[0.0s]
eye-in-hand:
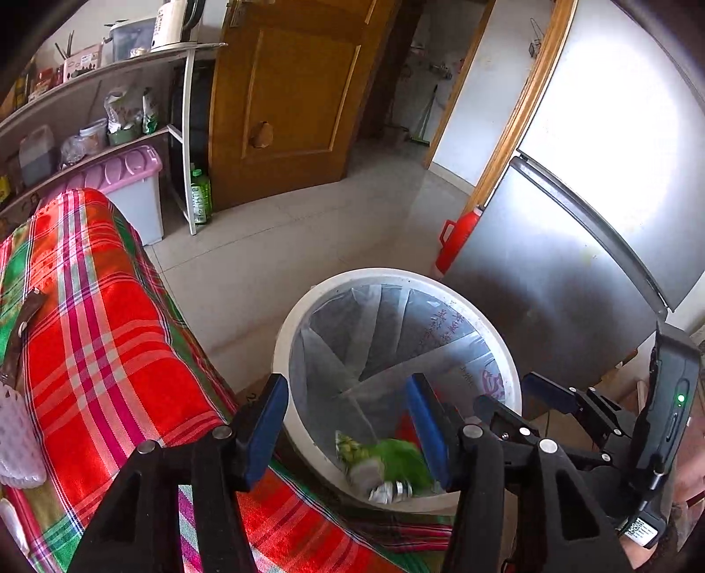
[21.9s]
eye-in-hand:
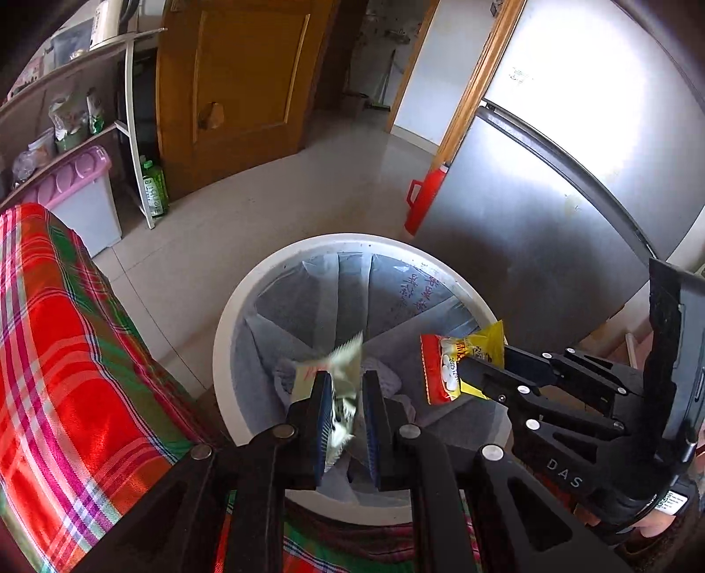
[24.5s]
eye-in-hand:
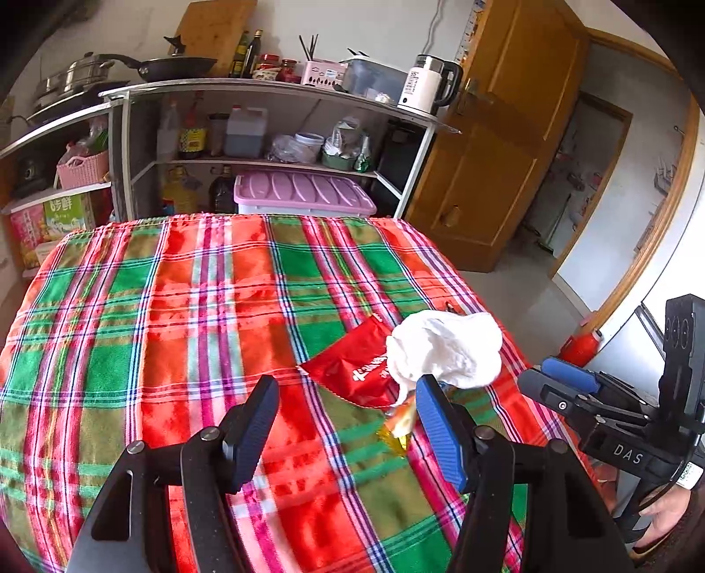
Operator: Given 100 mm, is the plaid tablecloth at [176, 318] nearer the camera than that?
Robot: No
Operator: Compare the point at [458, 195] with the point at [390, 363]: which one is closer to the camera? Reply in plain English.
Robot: Looking at the point at [458, 195] and the point at [390, 363], what sits nearer the lens is the point at [390, 363].
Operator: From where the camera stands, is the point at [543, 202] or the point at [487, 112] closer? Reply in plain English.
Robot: Of the point at [543, 202] and the point at [487, 112], nearest the camera position is the point at [487, 112].
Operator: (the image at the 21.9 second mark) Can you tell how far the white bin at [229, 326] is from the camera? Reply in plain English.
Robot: The z-distance from the camera to the white bin at [229, 326] is 172 mm.
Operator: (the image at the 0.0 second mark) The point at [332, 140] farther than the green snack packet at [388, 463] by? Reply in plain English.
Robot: The range offset of the point at [332, 140] beyond the green snack packet at [388, 463] is 1038 mm.
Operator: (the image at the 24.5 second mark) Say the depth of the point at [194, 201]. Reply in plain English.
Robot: The point at [194, 201] sits 970 mm from the camera.
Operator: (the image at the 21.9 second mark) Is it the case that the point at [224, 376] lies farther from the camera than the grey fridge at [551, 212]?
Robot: No
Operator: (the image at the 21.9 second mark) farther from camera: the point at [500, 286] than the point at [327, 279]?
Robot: Yes
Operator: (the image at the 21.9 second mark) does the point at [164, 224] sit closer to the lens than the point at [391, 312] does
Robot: No
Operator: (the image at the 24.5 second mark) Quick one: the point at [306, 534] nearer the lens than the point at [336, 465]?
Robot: Yes
